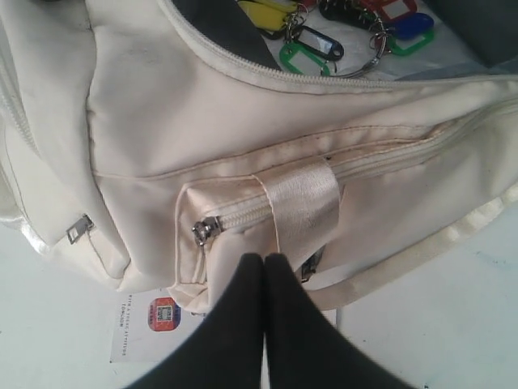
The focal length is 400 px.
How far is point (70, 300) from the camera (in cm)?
31.8
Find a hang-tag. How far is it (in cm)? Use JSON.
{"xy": [316, 42], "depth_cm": 42.2}
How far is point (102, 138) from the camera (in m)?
0.170
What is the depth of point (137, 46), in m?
0.178
